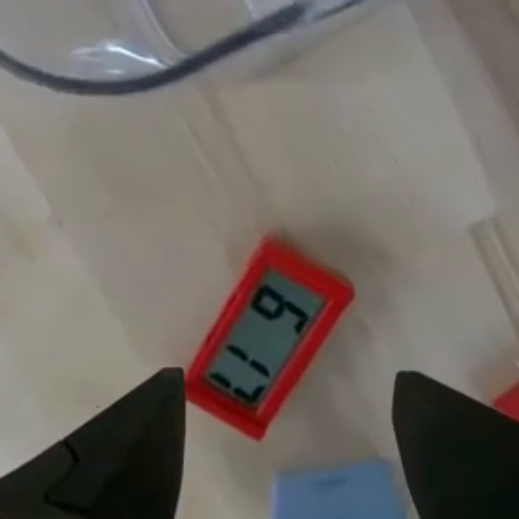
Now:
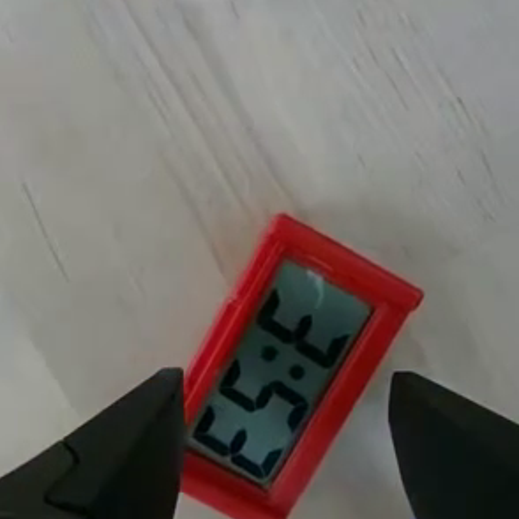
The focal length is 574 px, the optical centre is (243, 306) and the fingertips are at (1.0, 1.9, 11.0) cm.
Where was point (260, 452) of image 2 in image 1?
[251, 386]
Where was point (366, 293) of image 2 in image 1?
[321, 291]
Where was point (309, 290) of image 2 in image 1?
[284, 287]
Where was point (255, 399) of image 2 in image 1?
[248, 353]
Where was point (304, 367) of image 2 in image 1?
[279, 335]
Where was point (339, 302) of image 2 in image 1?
[304, 295]
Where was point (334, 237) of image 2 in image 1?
[302, 252]
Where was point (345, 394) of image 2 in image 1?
[305, 352]
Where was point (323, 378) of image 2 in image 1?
[292, 342]
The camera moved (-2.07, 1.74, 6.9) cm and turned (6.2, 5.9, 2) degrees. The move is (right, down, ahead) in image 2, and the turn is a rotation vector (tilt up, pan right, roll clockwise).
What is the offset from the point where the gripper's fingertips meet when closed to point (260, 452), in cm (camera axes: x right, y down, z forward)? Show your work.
Same point in image 1: (251, 386)
Lens distortion: small
With the camera's turn undone = (251, 386) rotated by (-6.2, -5.9, -2) degrees = (195, 452)
Shift in x = 195 - 260 = -65 px
Pixels from centre = 195 - 243 = -48 px
Depth = (focal length * move right - pixels from centre * move ahead) / shift = (574 * (-2.07) - (-48) * 6.9) / (-65) = (-1188.18 - (-331.2)) / (-65) = -856.98 / (-65) = 13.2 cm
Right of the camera = (x - centre x) * depth / focal length = (260 - 243) * 13.2 / 574 = 0.4 cm
Down from the camera = (y - centre y) * depth / focal length = (452 - 306) * 13.2 / 574 = 3.4 cm
Offset = (right, down, depth) - fingertips = (0.4, 3.4, 13.2) - (1.0, 1.9, 11.0) = (-0.6, 1.5, 2.2) cm
Between the fingers? no
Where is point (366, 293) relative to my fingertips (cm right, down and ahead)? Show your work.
Same point in image 1: (321, 291)
Lens distortion: small
With the camera's turn undone = (321, 291) rotated by (-6.2, -5.9, -2) degrees = (262, 351)
Shift in x = 262 - 366 = -104 px
Pixels from centre = 262 - 243 = 19 px
Depth = (focal length * move right - pixels from centre * move ahead) / shift = (574 * (-2.07) - 19 * 6.9) / (-104) = (-1188.18 - 131.1) / (-104) = -1319.28 / (-104) = 12.7 cm
Right of the camera = (x - centre x) * depth / focal length = (366 - 243) * 12.7 / 574 = 2.7 cm
Down from the camera = (y - centre y) * depth / focal length = (293 - 306) * 12.7 / 574 = -0.3 cm
Offset = (right, down, depth) - fingertips = (2.7, -0.3, 12.7) - (1.0, 1.9, 11.0) = (1.7, -2.2, 1.7) cm
Between the fingers? no
